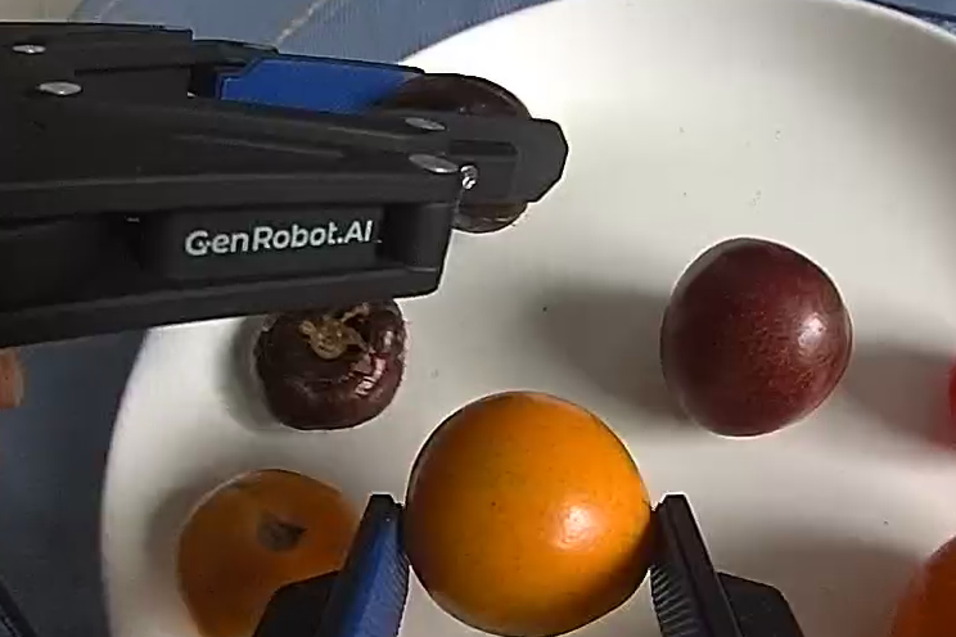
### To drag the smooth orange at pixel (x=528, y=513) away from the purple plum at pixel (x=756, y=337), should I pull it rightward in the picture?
No

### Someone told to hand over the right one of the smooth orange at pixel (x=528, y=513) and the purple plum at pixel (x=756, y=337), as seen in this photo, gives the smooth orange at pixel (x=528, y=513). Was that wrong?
Yes

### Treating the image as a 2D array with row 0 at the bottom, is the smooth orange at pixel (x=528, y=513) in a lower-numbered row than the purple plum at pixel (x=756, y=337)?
Yes

